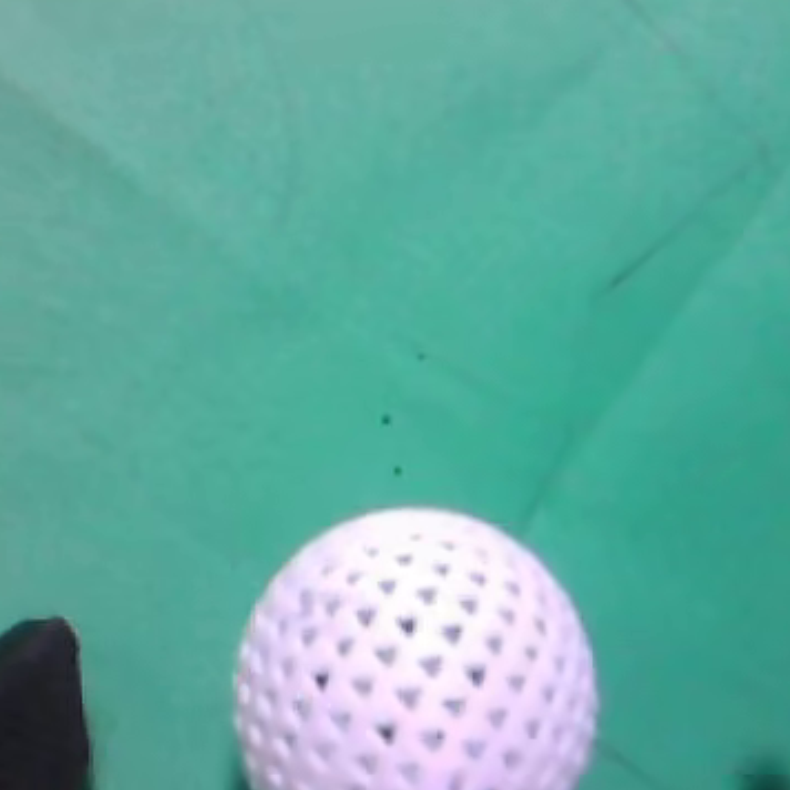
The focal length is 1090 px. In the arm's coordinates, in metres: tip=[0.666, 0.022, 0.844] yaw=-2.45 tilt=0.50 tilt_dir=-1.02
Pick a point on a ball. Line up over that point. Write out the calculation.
Ball: at (418, 702)
Going straight down, the gripper lands at: (458, 705)
Gap right in the picture ≈ -0.004 m
Gap up in the picture ≈ 0.002 m
Picture right, in the arm's axes = (cos(yaw), sin(yaw)) = (cos(-2.45), sin(-2.45)) = (-0.770, -0.638)
Picture up, in the arm's axes = (-sin(yaw), cos(yaw)) = (0.638, -0.770)
Move = gap right · picture right + gap up · picture up = -0.004 · (-0.770, -0.638) + 0.002 · (0.638, -0.770) = (0.004, 0.001) m
Target = tip + move = (0.666, 0.022) + (0.004, 0.001) = (0.670, 0.023) m
Distance to move = √(0.004² + 0.001²) = 0.004 m
Lined up already (within 0.02 m)? 0.004 < 0.02, so yes
